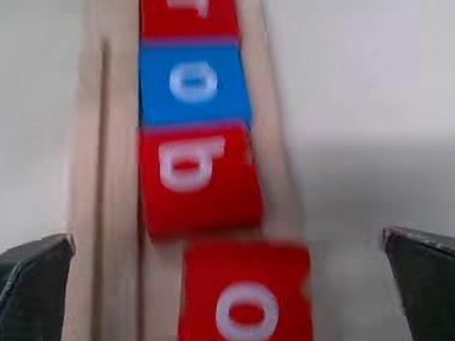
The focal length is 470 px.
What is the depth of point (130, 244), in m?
0.12
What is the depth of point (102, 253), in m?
0.12
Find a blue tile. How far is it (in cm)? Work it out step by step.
Location: (191, 84)
Opposite edges: (141, 87), (245, 83)
Span in the image = √((245 − 141)² + (87 − 83)²) = 104 px
Physical span ≈ 3.1 cm
Distance from the camera = focal length × physical span ÷ span in the image = 470 × 3.1 ÷ 104 = 14.0 cm
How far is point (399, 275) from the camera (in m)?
0.10
